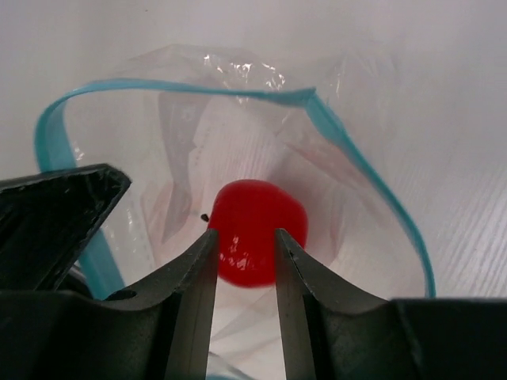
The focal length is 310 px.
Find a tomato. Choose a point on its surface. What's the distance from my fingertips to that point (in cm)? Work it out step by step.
Where the fingertips would meet: at (245, 234), depth ≈ 14.9 cm
Tomato: at (250, 207), depth ≈ 20.0 cm
Ahead = object depth - fingertip depth = 20.0 - 14.9 = 5.1 cm
Right of the fingertips ≈ 0.2 cm
Down from the fingertips ≈ -1.0 cm
Total distance = sqrt(ahead^2 + right^2 + down^2) = sqrt(5.1^2 + 0.2^2 + (-1.0)^2) = 5.2 cm
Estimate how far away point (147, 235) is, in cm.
32.5
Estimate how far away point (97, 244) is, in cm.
35.8
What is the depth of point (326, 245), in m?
0.248
